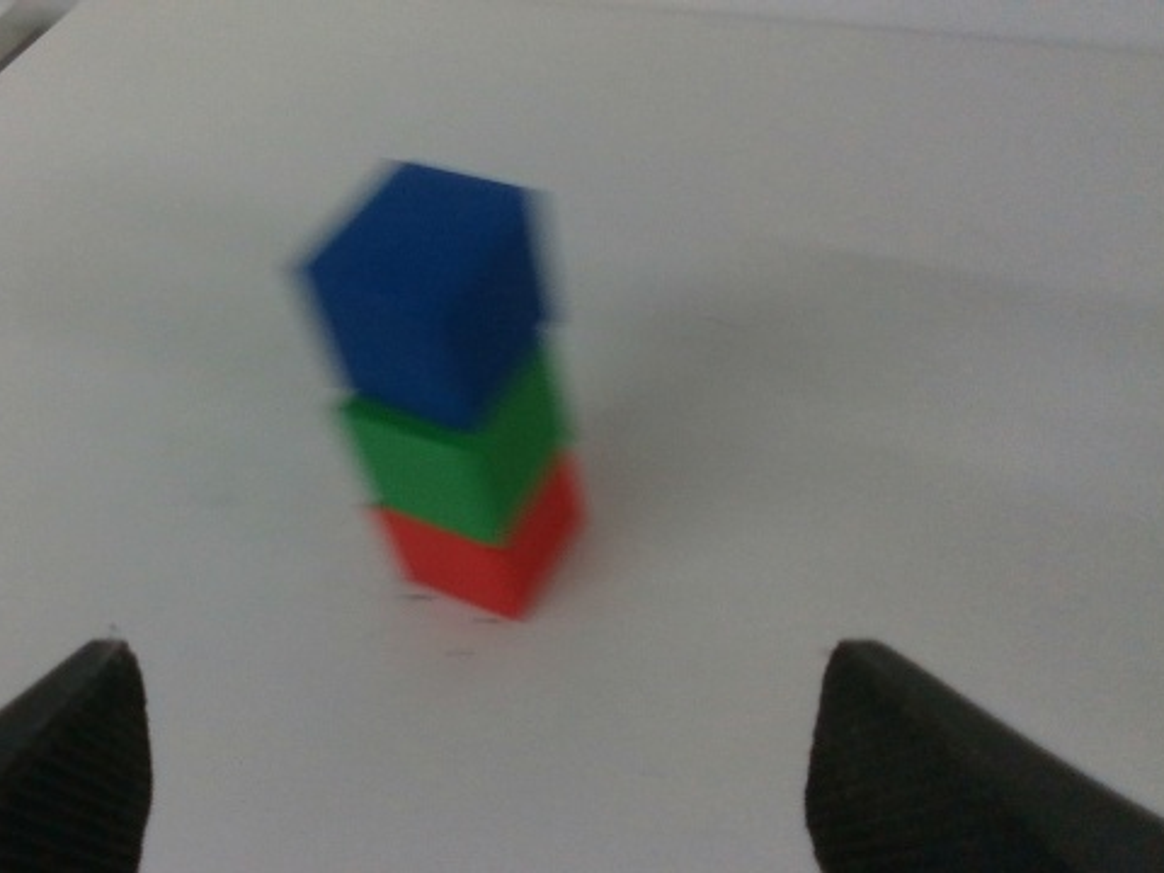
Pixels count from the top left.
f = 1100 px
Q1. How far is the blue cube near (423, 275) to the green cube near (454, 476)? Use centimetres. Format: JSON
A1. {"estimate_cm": 6.8}

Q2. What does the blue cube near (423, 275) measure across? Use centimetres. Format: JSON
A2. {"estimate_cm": 6.4}

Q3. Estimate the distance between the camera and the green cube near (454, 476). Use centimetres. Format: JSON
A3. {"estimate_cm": 32.7}

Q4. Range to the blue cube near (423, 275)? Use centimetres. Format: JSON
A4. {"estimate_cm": 28.8}

